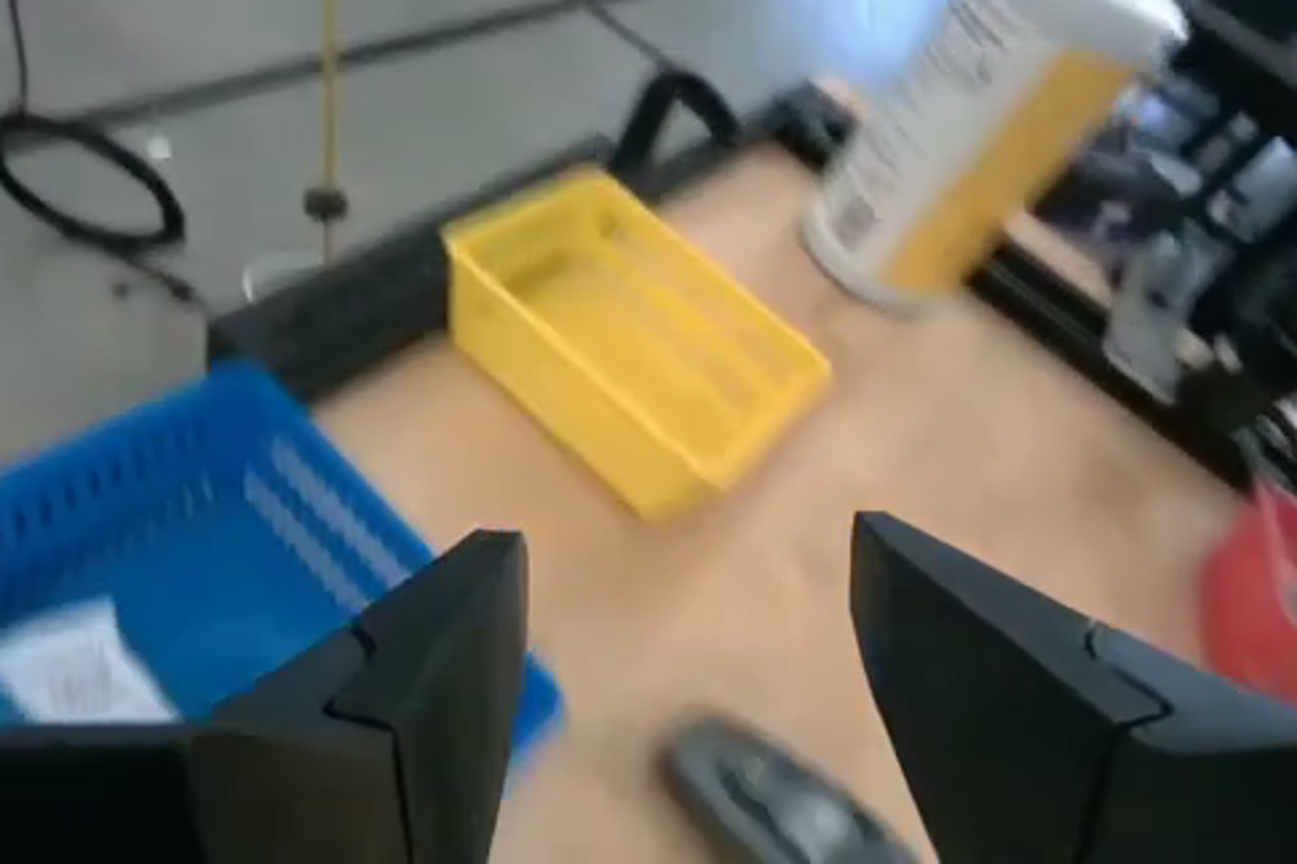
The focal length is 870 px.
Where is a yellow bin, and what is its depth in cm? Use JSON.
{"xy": [653, 365], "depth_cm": 43.7}
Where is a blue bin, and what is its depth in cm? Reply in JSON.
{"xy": [196, 514], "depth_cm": 29.9}
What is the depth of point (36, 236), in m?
1.37
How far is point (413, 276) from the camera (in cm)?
39.7
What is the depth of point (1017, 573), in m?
0.45
